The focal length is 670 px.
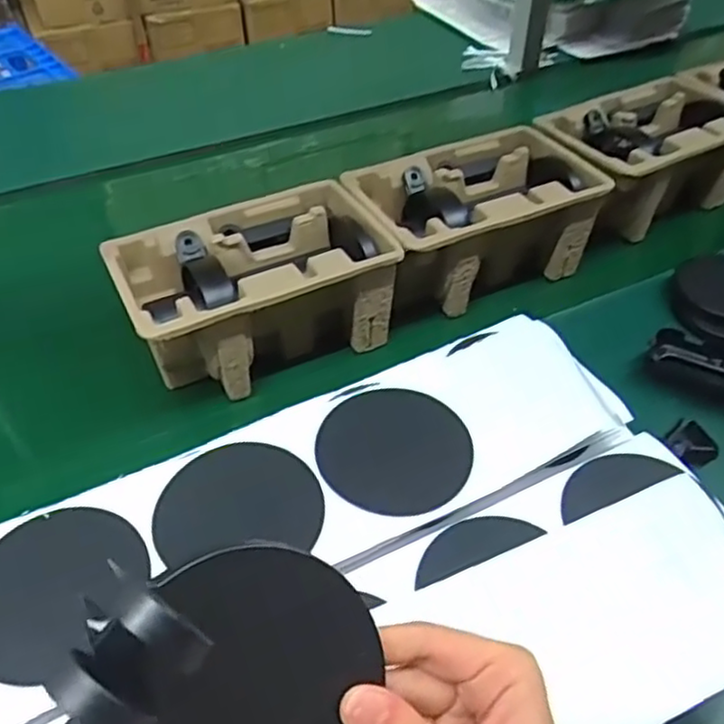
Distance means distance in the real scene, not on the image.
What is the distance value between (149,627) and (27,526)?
0.299 m

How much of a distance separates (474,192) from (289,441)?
1.256 feet

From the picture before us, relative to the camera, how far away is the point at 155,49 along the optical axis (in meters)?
1.773

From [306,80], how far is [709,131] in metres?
0.726

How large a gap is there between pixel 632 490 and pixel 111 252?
44.2 centimetres

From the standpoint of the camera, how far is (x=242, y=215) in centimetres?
62.0

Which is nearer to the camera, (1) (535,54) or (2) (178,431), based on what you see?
(2) (178,431)

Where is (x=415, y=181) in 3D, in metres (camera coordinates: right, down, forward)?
(0.052, -0.176, 0.657)

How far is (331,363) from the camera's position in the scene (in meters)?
0.628

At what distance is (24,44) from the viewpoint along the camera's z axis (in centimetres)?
147.4

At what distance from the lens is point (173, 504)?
1.259 ft

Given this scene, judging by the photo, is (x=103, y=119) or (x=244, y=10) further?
(x=244, y=10)

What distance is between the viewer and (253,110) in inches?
47.46

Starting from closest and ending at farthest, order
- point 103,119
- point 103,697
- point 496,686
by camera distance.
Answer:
point 103,697 < point 496,686 < point 103,119

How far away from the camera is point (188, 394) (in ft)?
1.963

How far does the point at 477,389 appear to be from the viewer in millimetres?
453

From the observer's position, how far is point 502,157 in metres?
0.691

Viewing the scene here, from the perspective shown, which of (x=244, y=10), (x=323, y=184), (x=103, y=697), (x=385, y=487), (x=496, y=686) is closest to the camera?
(x=103, y=697)

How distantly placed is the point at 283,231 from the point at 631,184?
35.6cm

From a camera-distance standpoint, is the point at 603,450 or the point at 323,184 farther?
the point at 323,184

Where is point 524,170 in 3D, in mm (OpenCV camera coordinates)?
(166, -197, 691)

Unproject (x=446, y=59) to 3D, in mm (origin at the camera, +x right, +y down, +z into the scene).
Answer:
(144, -516, 1146)

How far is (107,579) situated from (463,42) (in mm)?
1119
